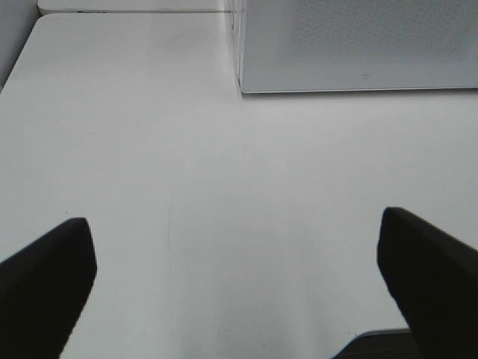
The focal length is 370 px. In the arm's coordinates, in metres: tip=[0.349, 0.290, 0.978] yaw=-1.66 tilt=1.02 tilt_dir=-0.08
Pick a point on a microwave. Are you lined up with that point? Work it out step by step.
Microwave: at (358, 45)
Spot straight below the gripper: below the image
Offset right in the image: about 0.160 m
Offset up in the image: about 0.367 m
Image right, in the arm's axes = (cos(yaw), sin(yaw)) = (cos(-1.66), sin(-1.66)) = (-0.089, -0.996)
Image up, in the arm's axes = (-sin(yaw), cos(yaw)) = (0.996, -0.089)
Move = offset right * image right + offset up * image up = 0.160 * (-0.089, -0.996) + 0.367 * (0.996, -0.089) = (0.351, -0.192) m
Target = tip + move = (0.349, 0.290) + (0.351, -0.192) = (0.700, 0.098) m
Length of the move = sqrt(0.351^2 + (-0.192)^2) = 0.400 m
Lined up (within 0.02 m)? 0.400 >= 0.02, so no
